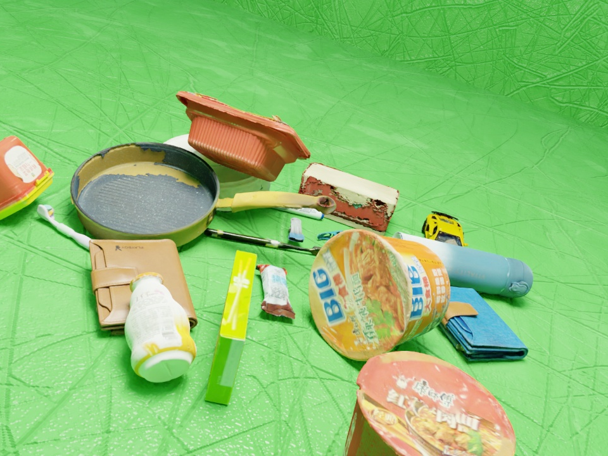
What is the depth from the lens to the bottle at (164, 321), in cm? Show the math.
Edges: (146, 272), (169, 381)
Physical span across the line of sight ≈ 11.1 cm
Apparent span = √((169 - 146)² + (381 - 272)²) = 111 px
Focal length ≈ 580 px
Distance from the camera = focal length × physical span / apparent span = 580 × 11.1 / 111 = 58.0 cm
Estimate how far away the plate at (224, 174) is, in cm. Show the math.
Edges: (169, 139), (260, 191)
Physical span across the line of sight ≈ 17.3 cm
Apparent span = √((260 - 169)² + (191 - 139)²) = 105 px
Distance from the camera = focal length × physical span / apparent span = 580 × 17.3 / 105 = 95.6 cm
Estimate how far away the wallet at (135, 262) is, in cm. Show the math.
Edges: (91, 285), (187, 285)
Physical span across the line of sight ≈ 11.0 cm
Apparent span = 187 - 91 = 96 px
Distance from the camera = focal length × physical span / apparent span = 580 × 11.0 / 96 = 66.5 cm
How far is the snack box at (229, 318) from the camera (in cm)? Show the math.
Edges: (250, 252), (217, 403)
Physical span across the line of sight ≈ 16.4 cm
Apparent span = √((250 - 217)² + (403 - 252)²) = 155 px
Distance from the camera = focal length × physical span / apparent span = 580 × 16.4 / 155 = 61.4 cm
